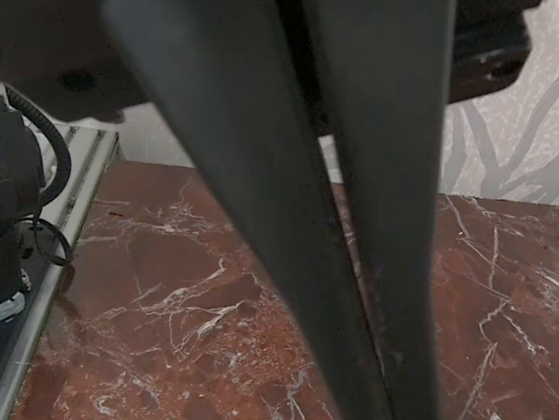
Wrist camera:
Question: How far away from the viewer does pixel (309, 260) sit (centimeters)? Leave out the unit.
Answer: 7.3

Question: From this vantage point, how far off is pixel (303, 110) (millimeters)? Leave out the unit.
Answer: 74

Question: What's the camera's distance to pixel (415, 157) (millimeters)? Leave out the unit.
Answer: 71

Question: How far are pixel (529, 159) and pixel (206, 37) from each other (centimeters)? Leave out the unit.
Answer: 81.9

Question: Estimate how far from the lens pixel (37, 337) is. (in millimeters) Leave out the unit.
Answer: 444

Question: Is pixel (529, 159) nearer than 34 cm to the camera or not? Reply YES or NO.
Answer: NO.

